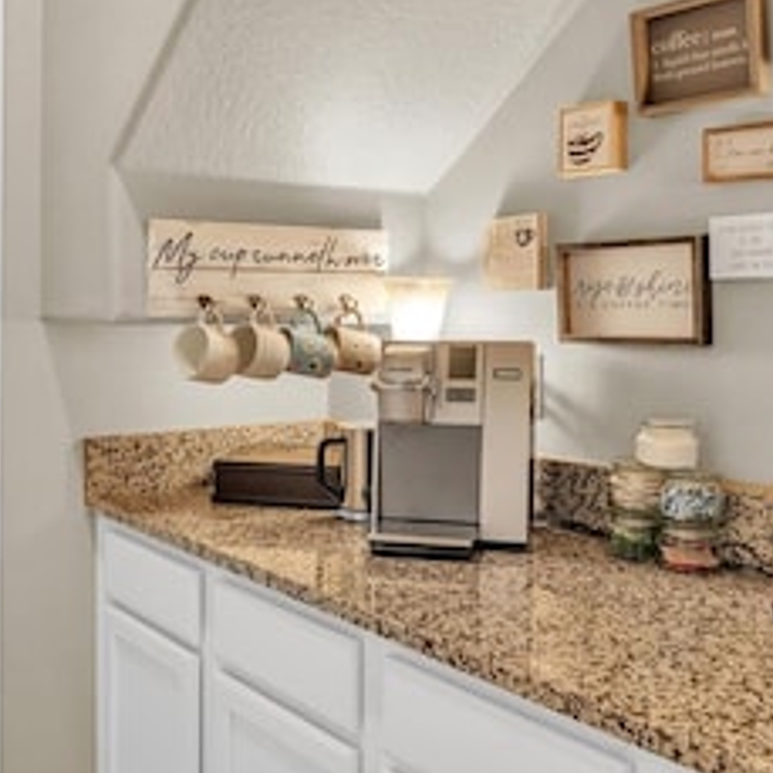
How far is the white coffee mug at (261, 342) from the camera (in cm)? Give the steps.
Endpoints: (253, 295), (267, 380)
Real size: about 15.5 cm
Size in pixels = sqrt((267 - 253)^2 + (380 - 295)^2) = 86 px
Focal length: about 1050 px
Distance from the camera = focal length * real size / size in pixels = 1050 * 15.5 / 86 = 189.2 cm
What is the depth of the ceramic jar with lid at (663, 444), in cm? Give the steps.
Endpoints: (633, 444), (701, 444)
Real size: about 10.5 cm
Size in pixels = 701 - 633 = 68 px
Distance from the camera = focal length * real size / size in pixels = 1050 * 10.5 / 68 = 162.1 cm
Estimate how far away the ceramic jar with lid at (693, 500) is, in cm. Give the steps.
Endpoints: (660, 500), (727, 500)
Real size: about 10.1 cm
Size in pixels = 727 - 660 = 67 px
Distance from the camera = focal length * real size / size in pixels = 1050 * 10.1 / 67 = 158.3 cm
